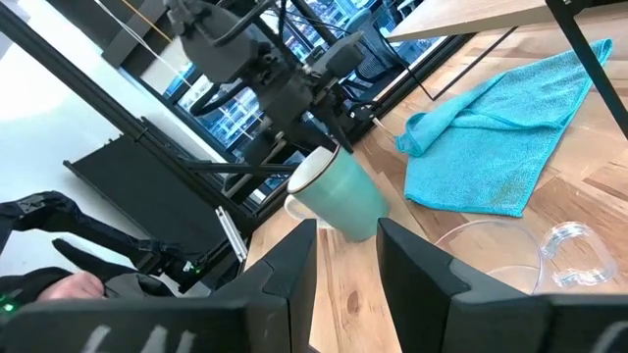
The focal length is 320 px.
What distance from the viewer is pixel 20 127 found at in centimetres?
225.3

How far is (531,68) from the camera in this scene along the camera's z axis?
1.405ft

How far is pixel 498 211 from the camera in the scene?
0.308 metres

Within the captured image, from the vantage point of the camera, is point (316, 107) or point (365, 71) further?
point (365, 71)

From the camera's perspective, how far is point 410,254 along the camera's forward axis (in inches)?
3.03

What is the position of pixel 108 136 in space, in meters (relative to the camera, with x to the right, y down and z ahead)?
(-1.777, -0.338, 2.634)

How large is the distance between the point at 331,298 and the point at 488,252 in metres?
0.199

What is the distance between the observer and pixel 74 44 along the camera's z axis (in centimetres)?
264.1

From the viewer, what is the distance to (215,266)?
85.9 cm

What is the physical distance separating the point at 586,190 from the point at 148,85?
332.3 cm

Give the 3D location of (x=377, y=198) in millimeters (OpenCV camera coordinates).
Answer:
(77, 29, 426)

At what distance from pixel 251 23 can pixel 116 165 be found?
2.598m

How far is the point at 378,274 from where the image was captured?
0.372 meters

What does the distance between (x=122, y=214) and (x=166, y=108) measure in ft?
3.593

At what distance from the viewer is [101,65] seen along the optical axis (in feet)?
8.894

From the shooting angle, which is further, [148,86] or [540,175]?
[148,86]

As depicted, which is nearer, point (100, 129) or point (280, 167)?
point (280, 167)
